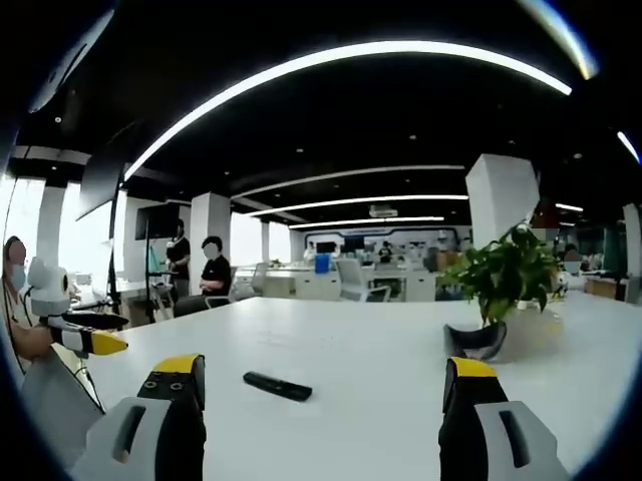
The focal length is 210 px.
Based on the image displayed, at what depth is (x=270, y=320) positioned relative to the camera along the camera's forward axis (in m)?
0.838

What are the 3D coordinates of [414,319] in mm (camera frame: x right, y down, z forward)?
(366, 243, 766)

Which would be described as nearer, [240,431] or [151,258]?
[240,431]

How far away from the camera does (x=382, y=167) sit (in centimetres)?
311.2

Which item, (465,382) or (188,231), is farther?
(188,231)

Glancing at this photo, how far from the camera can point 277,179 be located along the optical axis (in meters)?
3.583

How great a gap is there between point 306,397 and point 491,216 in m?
3.035

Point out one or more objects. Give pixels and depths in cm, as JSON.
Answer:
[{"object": "plant", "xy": [502, 287], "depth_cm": 35.1}]

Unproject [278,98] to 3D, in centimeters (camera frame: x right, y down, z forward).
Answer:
(-43.1, -155.2, 159.6)

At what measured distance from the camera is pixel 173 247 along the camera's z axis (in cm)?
216.2

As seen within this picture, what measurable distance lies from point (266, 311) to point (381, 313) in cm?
54.8

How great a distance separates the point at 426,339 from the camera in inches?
21.86

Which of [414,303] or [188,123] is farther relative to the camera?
[188,123]

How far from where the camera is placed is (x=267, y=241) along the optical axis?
16.547 ft

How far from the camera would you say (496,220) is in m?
2.025

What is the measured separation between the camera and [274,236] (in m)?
5.080

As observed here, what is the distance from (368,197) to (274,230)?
2386 millimetres

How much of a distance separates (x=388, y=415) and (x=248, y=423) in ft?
0.728
